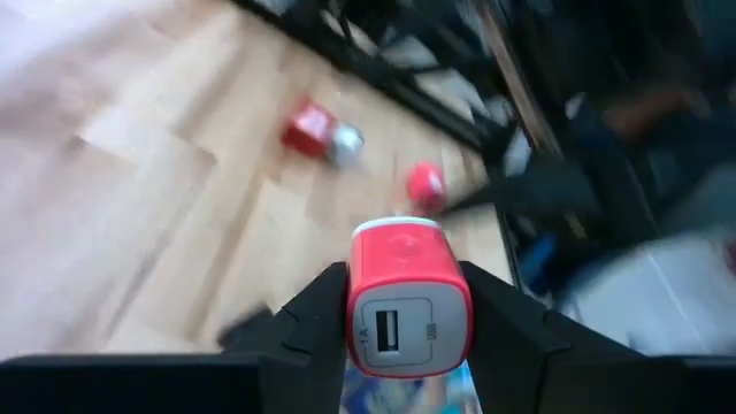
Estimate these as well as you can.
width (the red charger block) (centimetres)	3
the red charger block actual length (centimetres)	4
